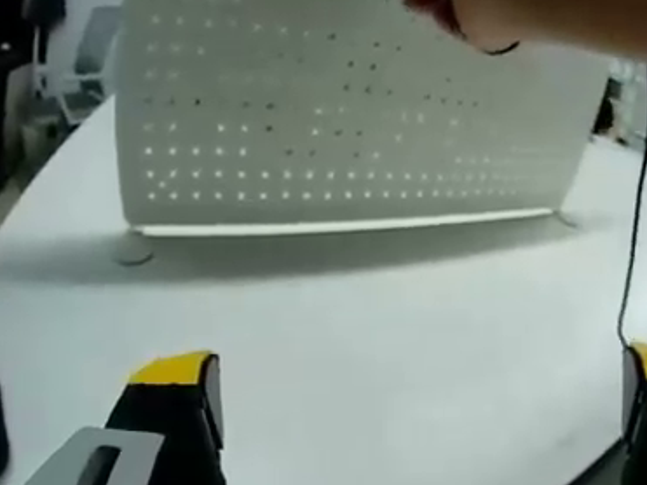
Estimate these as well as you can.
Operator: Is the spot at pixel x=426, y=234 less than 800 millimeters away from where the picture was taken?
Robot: Yes
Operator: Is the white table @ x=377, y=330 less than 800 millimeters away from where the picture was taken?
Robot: Yes
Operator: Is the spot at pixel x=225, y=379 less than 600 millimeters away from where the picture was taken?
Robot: Yes
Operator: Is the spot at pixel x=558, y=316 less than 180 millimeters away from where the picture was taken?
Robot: No
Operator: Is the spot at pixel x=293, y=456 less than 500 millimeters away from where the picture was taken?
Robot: Yes
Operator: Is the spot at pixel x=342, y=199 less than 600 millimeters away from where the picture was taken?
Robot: Yes
